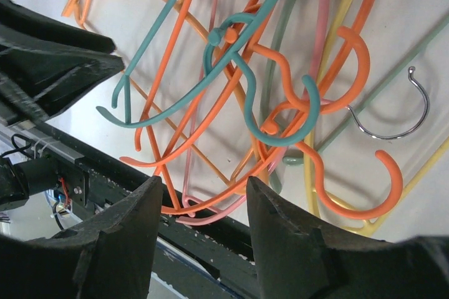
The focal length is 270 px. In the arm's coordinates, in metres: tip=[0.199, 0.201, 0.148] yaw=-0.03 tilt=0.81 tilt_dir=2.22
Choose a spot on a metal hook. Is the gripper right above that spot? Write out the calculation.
Metal hook: pixel (411, 68)
Spot straight below the gripper: (280, 135)
Gap right in the image ≈ 0.090 m
Gap up in the image ≈ 0.061 m
Image right, in the arm's axes = (cos(yaw), sin(yaw)) = (cos(-0.03), sin(-0.03)) = (1.000, -0.030)
Image up, in the arm's axes = (-sin(yaw), cos(yaw)) = (0.030, 1.000)
Move = gap right × image right + gap up × image up = 0.090 × (1.000, -0.030) + 0.061 × (0.030, 1.000) = (0.092, 0.058) m
New position = tip + move = (0.199, 0.201) + (0.092, 0.058) = (0.291, 0.259) m
Distance to move = √(0.092² + 0.058²) = 0.109 m
Lined up (within 0.02 m)? 0.109 ≥ 0.02, so no
